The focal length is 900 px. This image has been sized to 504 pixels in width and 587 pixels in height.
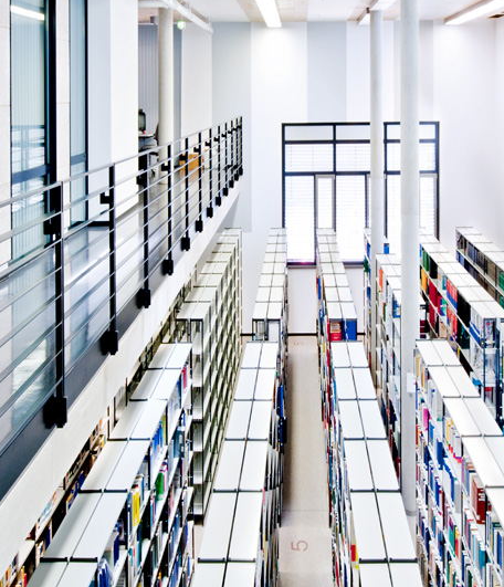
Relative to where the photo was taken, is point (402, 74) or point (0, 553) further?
point (402, 74)

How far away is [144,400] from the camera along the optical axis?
15.6 ft

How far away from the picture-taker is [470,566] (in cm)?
443

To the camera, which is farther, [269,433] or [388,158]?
[388,158]

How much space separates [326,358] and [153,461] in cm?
410

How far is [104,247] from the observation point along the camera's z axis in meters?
6.19

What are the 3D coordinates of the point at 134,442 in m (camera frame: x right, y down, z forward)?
(-0.55, 0.70, 4.24)

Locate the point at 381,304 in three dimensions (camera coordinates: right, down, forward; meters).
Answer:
(1.32, 0.11, 9.10)

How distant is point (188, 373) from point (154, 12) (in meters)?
7.20

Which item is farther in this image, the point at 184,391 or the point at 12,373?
the point at 184,391

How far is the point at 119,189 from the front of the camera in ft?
28.2

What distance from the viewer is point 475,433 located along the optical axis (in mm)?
4671

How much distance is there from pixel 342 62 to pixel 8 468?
11.0m

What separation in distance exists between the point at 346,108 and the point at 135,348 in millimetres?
9117

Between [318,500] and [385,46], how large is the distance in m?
7.23

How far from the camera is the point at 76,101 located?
7.41 m

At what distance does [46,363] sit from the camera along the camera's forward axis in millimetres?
2848

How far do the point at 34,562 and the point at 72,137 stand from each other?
13.8 ft

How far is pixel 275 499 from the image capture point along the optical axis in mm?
6426

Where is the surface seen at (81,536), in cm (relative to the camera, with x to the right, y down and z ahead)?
(-65, 92, 340)

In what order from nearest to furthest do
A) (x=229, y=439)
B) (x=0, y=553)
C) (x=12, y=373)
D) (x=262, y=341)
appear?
1. (x=0, y=553)
2. (x=12, y=373)
3. (x=229, y=439)
4. (x=262, y=341)

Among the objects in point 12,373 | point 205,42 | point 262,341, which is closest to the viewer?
point 12,373

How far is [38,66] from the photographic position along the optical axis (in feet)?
21.2
